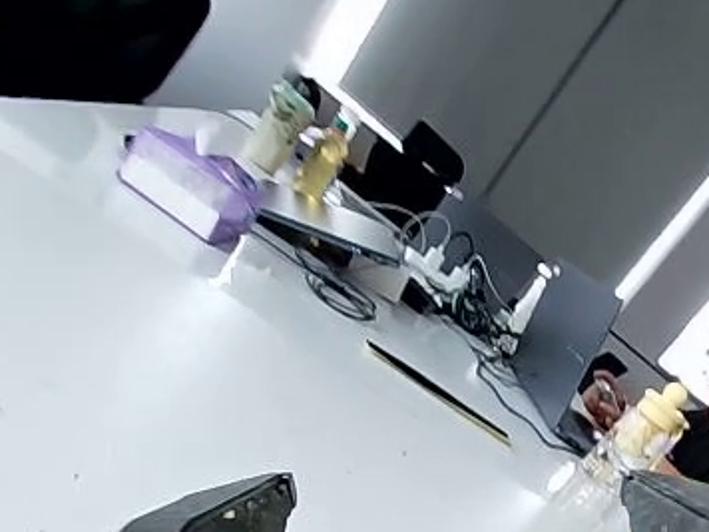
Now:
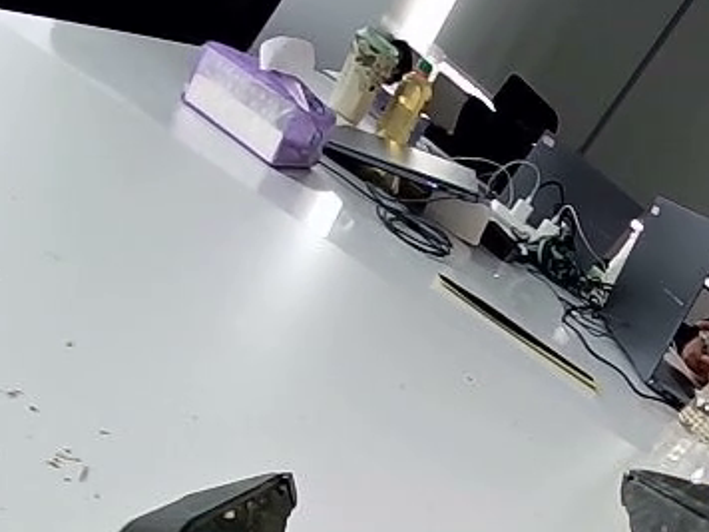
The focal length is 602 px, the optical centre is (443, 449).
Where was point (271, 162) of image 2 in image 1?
[207, 239]
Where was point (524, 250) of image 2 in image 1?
[440, 301]
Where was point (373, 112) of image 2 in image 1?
[290, 162]
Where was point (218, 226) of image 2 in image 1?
[170, 324]
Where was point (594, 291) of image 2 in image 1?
[503, 338]
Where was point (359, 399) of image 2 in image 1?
[316, 495]
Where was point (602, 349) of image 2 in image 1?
[513, 400]
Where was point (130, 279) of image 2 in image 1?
[108, 402]
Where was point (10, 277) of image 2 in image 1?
[8, 420]
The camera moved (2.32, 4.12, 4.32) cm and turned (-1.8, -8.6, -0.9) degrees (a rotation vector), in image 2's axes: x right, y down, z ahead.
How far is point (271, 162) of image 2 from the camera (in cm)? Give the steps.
In image 1: (207, 239)
Lens distortion: small
Corrected for the turn = (207, 239) rotated by (1.8, 8.6, 0.9) degrees = (307, 225)
Disparity in y = 225 - 162 = 63 px
Pixels from centre = 225 - 449 = -224 px
Depth = (focal length * move down - pixels from centre * move ahead) / disparity = (602 * 4.12 - (-224) * 4.32) / 63 = (2480.24 - (-967.68)) / 63 = 3447.92 / 63 = 54.7 cm
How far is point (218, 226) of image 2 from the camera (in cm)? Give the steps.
In image 1: (170, 324)
Lens distortion: small
Corrected for the turn = (170, 324) rotated by (1.8, 8.6, 0.9) degrees = (273, 308)
Disparity in y = 308 - 226 = 82 px
Pixels from centre = 308 - 449 = -141 px
Depth = (focal length * move down - pixels from centre * move ahead) / disparity = (602 * 4.12 - (-141) * 4.32) / 82 = (2480.24 - (-609.12)) / 82 = 3089.36 / 82 = 37.7 cm
